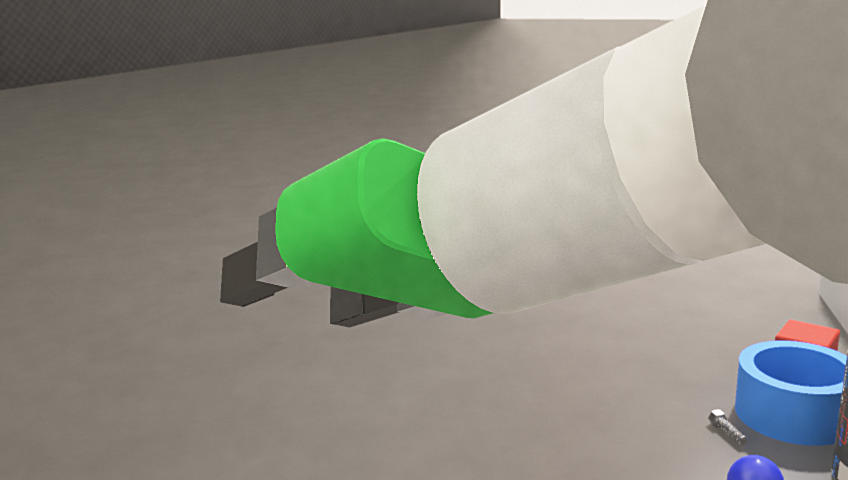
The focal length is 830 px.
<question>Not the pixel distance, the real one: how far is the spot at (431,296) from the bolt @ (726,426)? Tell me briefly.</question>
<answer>About 47.3 cm apart.</answer>
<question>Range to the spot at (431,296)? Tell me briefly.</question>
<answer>33.0 cm.</answer>
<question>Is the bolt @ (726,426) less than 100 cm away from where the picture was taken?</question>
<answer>yes</answer>
